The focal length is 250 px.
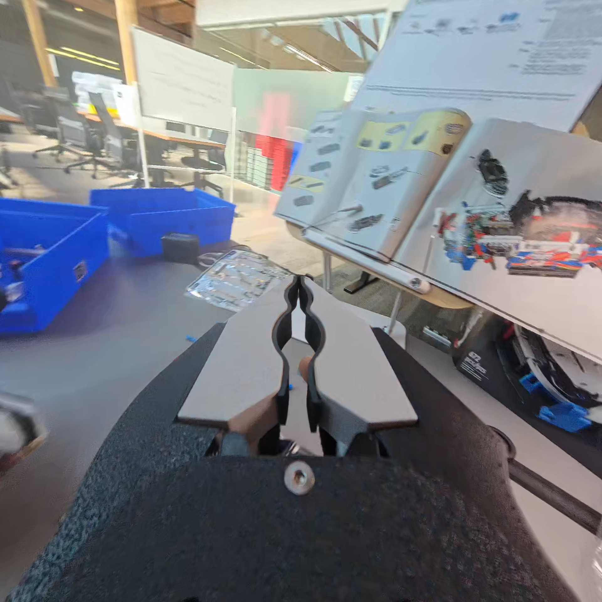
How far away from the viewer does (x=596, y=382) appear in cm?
29.6

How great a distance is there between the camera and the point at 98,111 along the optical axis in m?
2.678

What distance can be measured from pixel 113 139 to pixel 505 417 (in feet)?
12.958

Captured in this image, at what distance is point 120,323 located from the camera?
0.398 metres

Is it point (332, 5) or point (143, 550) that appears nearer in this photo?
point (143, 550)

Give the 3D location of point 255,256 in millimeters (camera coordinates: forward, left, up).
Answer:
(618, 111, 109)

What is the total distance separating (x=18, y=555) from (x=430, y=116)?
1.874 feet

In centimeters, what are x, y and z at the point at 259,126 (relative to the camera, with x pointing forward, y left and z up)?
(463.3, 76.8, 319.5)

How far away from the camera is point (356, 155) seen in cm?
37.9

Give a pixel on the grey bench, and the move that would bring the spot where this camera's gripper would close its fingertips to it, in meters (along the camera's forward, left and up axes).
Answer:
[97,325], offset (0.234, 0.311, -0.053)

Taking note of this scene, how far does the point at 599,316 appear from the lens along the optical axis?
0.257 meters

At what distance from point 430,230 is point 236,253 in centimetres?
43.7

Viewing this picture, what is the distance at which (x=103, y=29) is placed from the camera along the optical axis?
4.744 metres

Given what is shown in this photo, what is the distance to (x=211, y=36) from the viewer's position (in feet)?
15.747

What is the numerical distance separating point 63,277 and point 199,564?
511 millimetres

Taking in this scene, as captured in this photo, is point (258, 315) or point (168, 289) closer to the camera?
point (258, 315)

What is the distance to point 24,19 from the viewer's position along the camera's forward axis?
4211 mm

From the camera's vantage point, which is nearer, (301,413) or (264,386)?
(264,386)

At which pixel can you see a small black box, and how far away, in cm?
(180, 246), 57.1 cm
